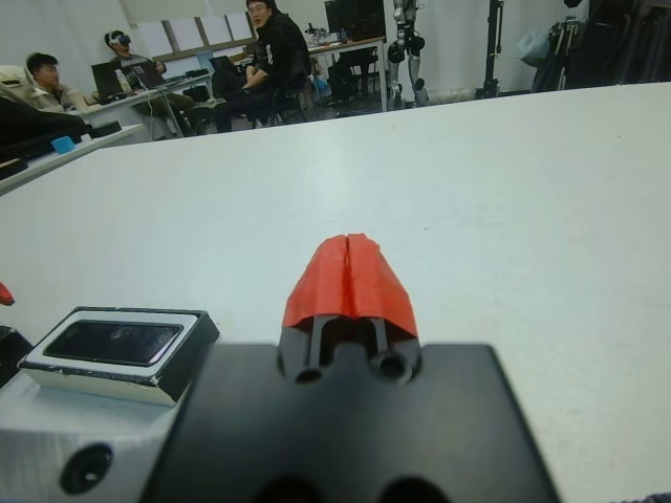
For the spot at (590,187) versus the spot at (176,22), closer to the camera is the spot at (590,187).
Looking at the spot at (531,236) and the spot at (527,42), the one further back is the spot at (527,42).
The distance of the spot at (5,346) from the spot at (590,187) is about 438 millimeters.
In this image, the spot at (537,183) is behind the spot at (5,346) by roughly 84 millimeters.
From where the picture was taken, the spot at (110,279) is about 271 millimeters away.
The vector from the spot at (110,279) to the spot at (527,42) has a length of 2748 millimeters.
